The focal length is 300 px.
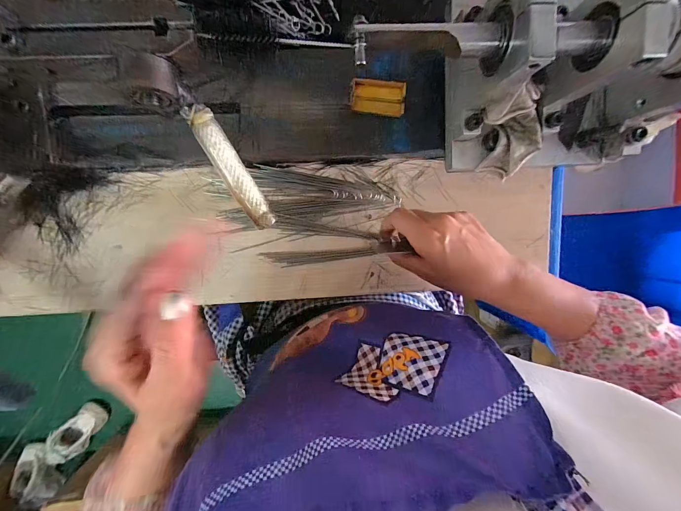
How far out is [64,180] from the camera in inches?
12.78

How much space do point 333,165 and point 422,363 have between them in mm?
238

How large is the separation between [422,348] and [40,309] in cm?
41.7

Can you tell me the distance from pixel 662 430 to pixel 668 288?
2.290 ft

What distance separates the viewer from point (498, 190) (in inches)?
14.74

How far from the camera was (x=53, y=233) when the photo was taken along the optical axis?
336mm

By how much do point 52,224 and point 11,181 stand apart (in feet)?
0.313

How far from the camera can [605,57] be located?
0.201 m

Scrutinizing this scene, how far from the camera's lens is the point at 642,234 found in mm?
667

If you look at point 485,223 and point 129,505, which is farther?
point 485,223

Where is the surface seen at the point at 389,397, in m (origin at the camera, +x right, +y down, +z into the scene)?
(0.032, 0.092, 0.195)

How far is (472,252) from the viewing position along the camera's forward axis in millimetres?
268

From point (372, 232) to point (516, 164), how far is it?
6.34 inches

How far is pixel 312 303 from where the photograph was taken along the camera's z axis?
377 millimetres

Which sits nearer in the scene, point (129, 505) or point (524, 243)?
point (129, 505)

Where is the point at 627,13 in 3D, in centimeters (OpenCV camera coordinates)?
(17.5, -14.8, 18.4)

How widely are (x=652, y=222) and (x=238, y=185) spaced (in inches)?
34.11

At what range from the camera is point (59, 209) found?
1.082 ft

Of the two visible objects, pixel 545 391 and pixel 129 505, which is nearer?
pixel 545 391

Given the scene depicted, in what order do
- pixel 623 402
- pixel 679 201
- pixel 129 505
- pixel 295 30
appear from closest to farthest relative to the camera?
pixel 623 402 < pixel 129 505 < pixel 295 30 < pixel 679 201

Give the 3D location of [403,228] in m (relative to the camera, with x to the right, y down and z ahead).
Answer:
(0.061, -0.027, 0.291)

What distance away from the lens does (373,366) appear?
0.225 metres

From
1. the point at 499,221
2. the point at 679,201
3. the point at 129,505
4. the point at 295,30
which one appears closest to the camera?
the point at 129,505
